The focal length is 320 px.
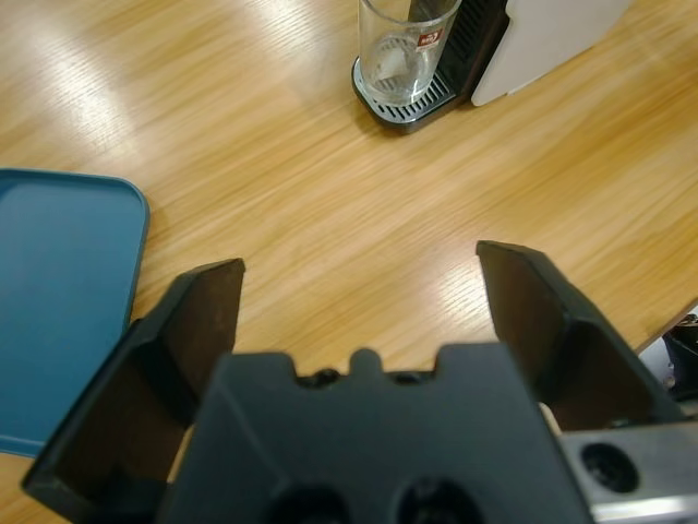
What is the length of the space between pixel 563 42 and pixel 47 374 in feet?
1.757

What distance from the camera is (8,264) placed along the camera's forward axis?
28.0cm

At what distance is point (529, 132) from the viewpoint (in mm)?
322

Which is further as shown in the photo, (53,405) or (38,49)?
(38,49)

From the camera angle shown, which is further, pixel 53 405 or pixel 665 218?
pixel 665 218

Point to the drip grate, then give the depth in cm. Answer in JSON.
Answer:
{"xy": [406, 110], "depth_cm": 29.3}

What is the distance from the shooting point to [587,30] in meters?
0.290

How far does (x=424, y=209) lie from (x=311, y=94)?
159mm

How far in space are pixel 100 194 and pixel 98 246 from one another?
0.157 feet

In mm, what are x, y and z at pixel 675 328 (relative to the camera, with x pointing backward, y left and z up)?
(-286, -288, -41)

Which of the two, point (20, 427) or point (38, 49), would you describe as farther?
point (38, 49)

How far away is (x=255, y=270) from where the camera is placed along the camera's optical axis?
0.291 meters

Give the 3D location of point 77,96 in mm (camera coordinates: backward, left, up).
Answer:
(-306, 270, 181)

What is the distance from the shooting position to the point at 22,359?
0.269 metres

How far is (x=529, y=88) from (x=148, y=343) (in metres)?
0.400

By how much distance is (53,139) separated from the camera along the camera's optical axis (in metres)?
0.299

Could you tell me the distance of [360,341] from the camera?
0.285m

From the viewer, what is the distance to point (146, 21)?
0.321 meters

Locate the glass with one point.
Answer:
[406,50]
